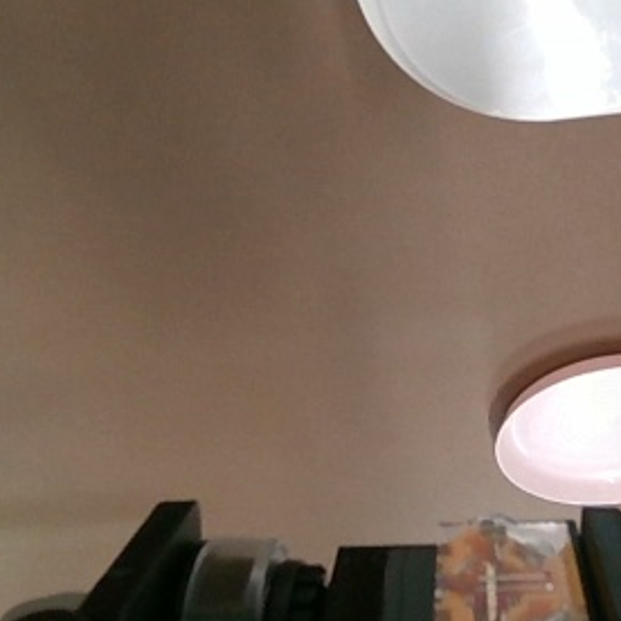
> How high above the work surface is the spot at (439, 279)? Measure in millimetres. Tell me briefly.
Measured up from the work surface, the spot at (439, 279) is at 0 mm.
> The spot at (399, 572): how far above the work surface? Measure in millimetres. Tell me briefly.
Relative to the work surface, the height of the spot at (399, 572) is 319 mm.
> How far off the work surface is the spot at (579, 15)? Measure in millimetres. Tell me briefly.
Measured up from the work surface, the spot at (579, 15) is at 153 mm.
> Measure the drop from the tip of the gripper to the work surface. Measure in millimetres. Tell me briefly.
To bring its tips level with the work surface, the hand must descend 305 mm.
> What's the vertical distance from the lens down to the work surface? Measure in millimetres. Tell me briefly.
The camera is 381 mm above the work surface.
